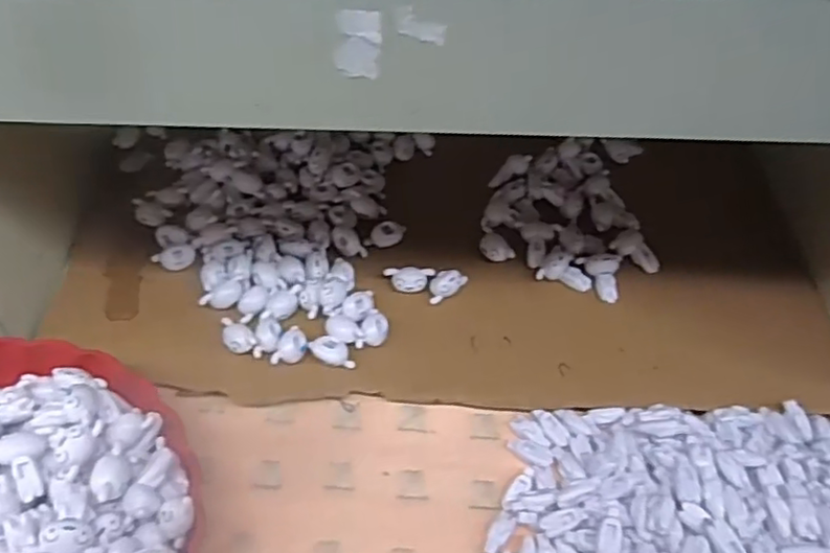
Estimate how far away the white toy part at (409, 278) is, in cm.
48.0
